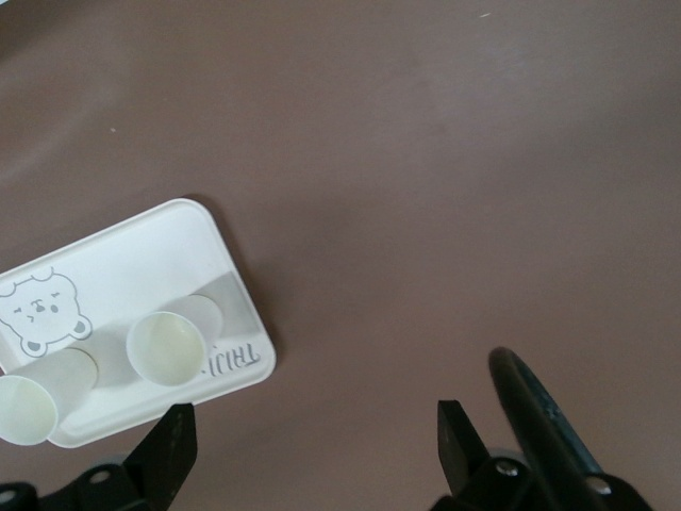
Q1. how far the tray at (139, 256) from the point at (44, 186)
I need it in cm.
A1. 12.3 cm.

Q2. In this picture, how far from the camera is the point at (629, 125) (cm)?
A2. 39.8 cm.

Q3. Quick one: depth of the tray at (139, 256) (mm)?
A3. 444 mm.

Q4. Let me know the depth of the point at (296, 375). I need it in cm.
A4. 47.2 cm.

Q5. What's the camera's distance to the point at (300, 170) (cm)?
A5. 42.1 cm.

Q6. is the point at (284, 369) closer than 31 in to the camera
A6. Yes.

